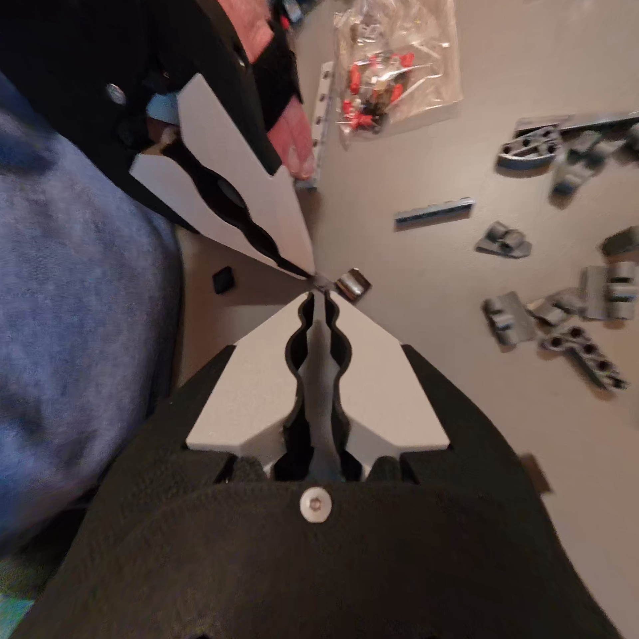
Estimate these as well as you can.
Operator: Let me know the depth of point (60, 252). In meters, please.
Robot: The depth of point (60, 252) is 0.164 m.
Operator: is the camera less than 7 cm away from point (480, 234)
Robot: No.
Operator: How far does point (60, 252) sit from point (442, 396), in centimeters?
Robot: The segment joining point (442, 396) and point (60, 252) has a length of 22.1 cm.
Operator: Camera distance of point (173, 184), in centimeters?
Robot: In camera coordinates, point (173, 184) has a depth of 12.9 cm.
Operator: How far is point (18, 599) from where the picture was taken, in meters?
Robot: In this image, the depth of point (18, 599) is roughly 0.228 m.
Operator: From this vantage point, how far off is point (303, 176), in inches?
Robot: Looking through the camera, point (303, 176) is about 6.1 in away.
